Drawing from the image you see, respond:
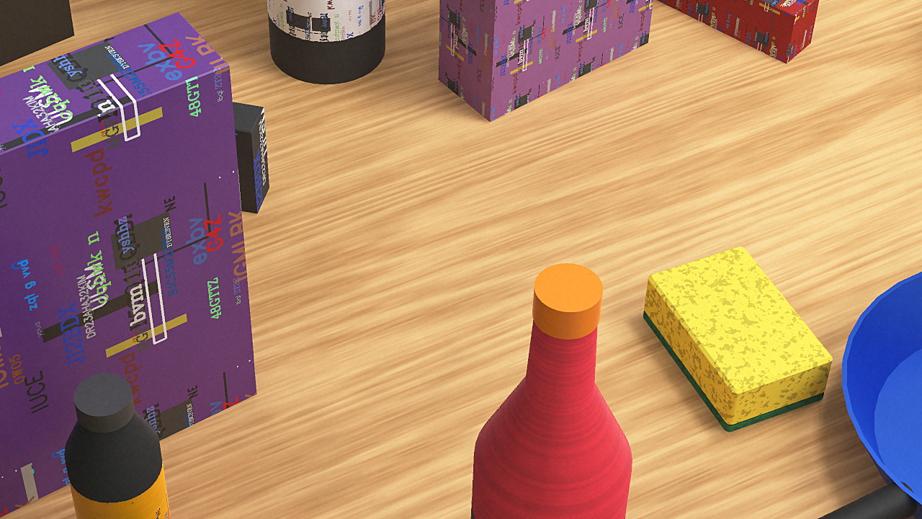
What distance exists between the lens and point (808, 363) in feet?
3.666

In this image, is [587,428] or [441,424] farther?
[441,424]

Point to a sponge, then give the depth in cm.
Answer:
[736,338], 113.1 cm

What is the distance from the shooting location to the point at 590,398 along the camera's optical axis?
0.829 m

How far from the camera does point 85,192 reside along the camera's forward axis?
951 mm

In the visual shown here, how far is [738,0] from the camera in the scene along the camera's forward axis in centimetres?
138.8

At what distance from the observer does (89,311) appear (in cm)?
100.7

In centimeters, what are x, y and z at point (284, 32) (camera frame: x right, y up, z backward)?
(-13.0, 16.7, -134.1)

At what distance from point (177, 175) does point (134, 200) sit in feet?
0.089

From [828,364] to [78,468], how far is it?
461mm

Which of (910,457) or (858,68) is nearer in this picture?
(910,457)

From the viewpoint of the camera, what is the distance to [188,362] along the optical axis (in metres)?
1.082

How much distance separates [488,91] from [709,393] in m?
0.307

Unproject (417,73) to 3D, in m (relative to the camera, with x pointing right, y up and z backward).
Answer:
(-0.033, 0.141, -1.374)

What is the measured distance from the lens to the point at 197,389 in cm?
110.3

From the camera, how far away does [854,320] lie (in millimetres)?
1199

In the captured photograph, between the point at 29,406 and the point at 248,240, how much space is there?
0.255 meters

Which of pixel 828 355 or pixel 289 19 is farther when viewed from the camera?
pixel 289 19
